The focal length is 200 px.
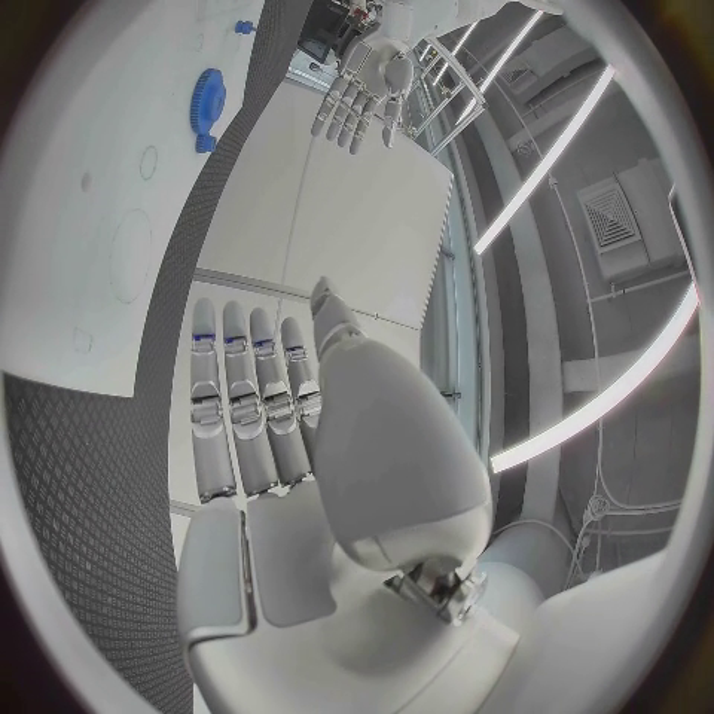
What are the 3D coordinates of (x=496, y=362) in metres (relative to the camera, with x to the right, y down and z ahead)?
(1.648, 0.056, 1.918)

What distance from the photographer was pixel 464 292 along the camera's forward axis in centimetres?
224.3

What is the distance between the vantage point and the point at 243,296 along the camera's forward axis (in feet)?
3.330

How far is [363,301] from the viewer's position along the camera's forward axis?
124.9 centimetres

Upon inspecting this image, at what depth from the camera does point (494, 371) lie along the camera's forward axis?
75.04 inches

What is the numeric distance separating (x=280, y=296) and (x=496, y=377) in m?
2.249

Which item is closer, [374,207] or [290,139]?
[290,139]

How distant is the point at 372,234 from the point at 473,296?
1662 millimetres

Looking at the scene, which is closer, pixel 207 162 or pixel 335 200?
pixel 207 162

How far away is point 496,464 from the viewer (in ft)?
4.213

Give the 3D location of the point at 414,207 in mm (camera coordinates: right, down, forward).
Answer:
(420, -779, 1139)

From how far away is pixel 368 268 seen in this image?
1.189 meters

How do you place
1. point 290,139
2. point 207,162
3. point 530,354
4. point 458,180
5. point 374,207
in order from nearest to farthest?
point 207,162 < point 290,139 < point 374,207 < point 530,354 < point 458,180

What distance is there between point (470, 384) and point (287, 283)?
215.5 centimetres

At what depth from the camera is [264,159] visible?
0.810 m

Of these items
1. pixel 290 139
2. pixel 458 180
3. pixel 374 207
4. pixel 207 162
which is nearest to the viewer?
pixel 207 162

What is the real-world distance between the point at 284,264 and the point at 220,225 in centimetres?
39.9

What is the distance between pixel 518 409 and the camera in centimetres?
178.3

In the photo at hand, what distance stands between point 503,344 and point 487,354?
12.19 inches

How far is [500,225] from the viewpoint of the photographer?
4.528 ft

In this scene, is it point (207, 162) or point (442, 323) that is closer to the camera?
point (207, 162)

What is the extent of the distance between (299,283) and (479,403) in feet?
7.007

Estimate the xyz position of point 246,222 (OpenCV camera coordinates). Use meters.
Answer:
(-0.551, -0.568, 0.893)
